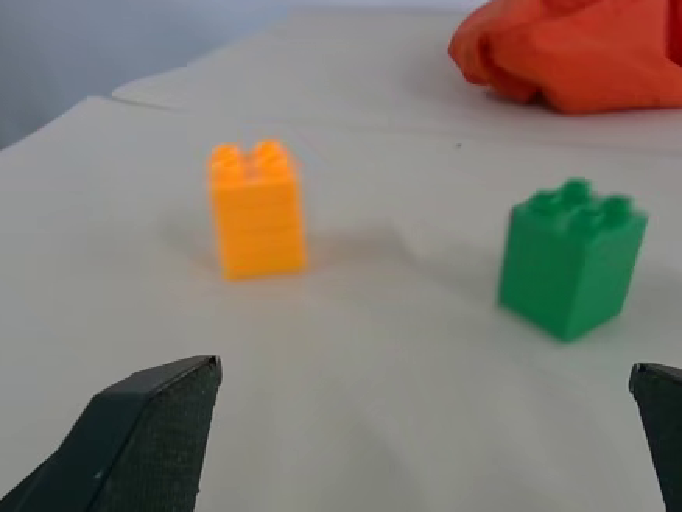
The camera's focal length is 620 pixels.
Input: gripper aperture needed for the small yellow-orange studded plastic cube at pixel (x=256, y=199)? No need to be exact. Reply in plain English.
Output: 3 centimetres wide.
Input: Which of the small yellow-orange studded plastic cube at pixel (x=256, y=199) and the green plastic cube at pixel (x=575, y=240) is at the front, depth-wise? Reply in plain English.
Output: It's the green plastic cube.
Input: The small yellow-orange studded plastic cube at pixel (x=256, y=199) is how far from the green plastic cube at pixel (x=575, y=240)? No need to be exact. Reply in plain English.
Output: Straight line: 11 centimetres.
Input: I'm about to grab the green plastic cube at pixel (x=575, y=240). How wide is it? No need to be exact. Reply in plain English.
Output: Probably around 4 centimetres.
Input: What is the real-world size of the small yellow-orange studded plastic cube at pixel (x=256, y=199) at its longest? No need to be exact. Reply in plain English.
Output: My estimate is 4 centimetres.
